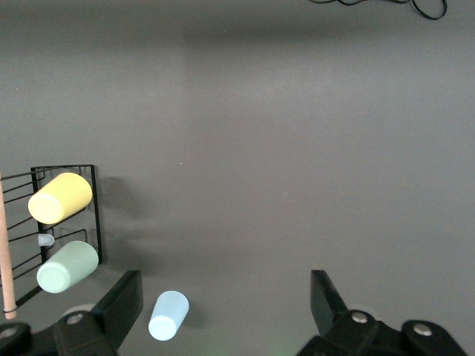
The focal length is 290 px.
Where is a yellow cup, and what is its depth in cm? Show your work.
Pixel: (67, 194)
Endpoints: (32, 217), (87, 181)
Size in the image = sqrt((87 - 32)^2 + (217 - 181)^2) = 66 px
Physical size ≈ 12.1 cm
Distance from the camera = focal length * physical size / size in the image = 290 * 12.1 / 66 = 53.2 cm
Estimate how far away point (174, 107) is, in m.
0.590
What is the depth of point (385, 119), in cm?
58.7
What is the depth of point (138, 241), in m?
0.639
